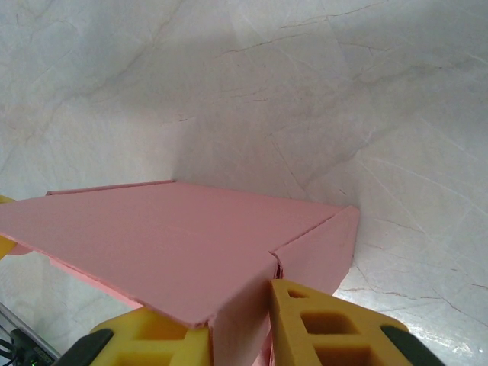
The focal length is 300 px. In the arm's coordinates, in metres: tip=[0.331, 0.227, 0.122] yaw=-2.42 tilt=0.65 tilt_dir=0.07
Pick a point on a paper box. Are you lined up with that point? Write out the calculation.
Paper box: pixel (192, 252)
Going straight down, the gripper lands at: (336, 227)
Offset right in the picture ≈ -0.019 m
Offset up in the picture ≈ 0.012 m, ignoring height (the point only appears below the landing spot because of the viewpoint)
Picture right, in the arm's axes = (cos(yaw), sin(yaw)) = (cos(-2.42), sin(-2.42)) = (-0.751, -0.661)
Picture up, in the arm's axes = (-sin(yaw), cos(yaw)) = (0.661, -0.751)
Move = offset right × picture right + offset up × picture up = -0.019 × (-0.751, -0.661) + 0.012 × (0.661, -0.751) = (0.022, 0.004) m
New position = tip + move = (0.331, 0.227) + (0.022, 0.004) = (0.353, 0.231) m
Distance to move = √(0.022² + 0.004²) = 0.022 m
Lined up (within 0.02 m)? 0.022 ≥ 0.02, so no
